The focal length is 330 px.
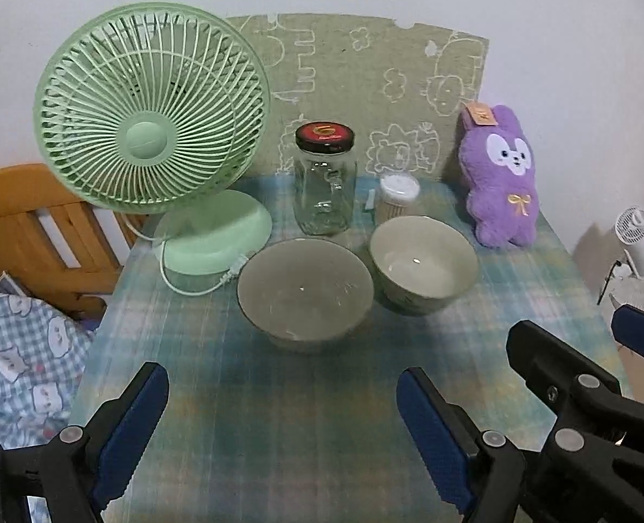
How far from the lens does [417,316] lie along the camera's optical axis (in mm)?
371

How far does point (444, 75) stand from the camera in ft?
1.398

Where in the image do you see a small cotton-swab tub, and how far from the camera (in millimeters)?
[397, 197], 420 millimeters

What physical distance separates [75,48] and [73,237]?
1.723ft

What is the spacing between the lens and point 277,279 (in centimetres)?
33.9

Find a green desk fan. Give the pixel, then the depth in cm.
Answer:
[153, 114], 21.3 cm

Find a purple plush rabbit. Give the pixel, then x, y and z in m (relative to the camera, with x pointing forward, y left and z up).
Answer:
[501,179], at (0.424, -0.262, 0.118)

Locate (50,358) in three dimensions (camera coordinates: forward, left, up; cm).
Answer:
(53.1, 59.1, -21.2)

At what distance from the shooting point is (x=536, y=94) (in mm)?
433

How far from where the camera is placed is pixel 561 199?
591 mm

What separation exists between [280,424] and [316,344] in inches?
3.35

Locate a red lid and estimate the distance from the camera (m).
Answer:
(325, 138), 0.371 m

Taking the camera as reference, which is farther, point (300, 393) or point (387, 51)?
point (387, 51)

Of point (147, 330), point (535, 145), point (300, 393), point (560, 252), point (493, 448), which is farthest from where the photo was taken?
point (535, 145)

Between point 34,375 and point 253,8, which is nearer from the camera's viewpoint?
point 253,8

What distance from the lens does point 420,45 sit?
15.51 inches

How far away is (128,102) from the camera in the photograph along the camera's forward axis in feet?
0.671

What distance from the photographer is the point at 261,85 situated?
0.252 m

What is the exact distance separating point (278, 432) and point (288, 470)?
0.038m

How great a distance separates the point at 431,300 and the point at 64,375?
2.279ft

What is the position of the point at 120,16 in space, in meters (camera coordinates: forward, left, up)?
(0.160, 0.138, 0.184)
